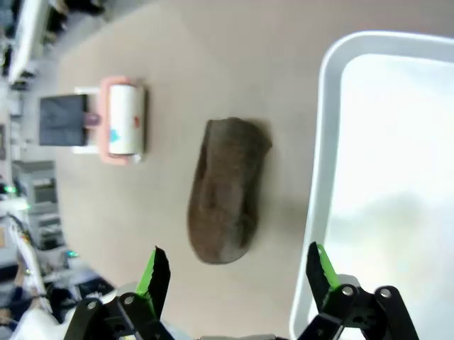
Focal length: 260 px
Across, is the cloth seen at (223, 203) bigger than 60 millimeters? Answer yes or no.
Yes.

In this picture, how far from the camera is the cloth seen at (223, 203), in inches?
About 10.6 inches from the camera.

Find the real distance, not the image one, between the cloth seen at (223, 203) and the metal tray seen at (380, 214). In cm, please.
I'd say 16.2 centimeters.

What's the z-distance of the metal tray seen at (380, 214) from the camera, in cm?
22.3 centimeters.

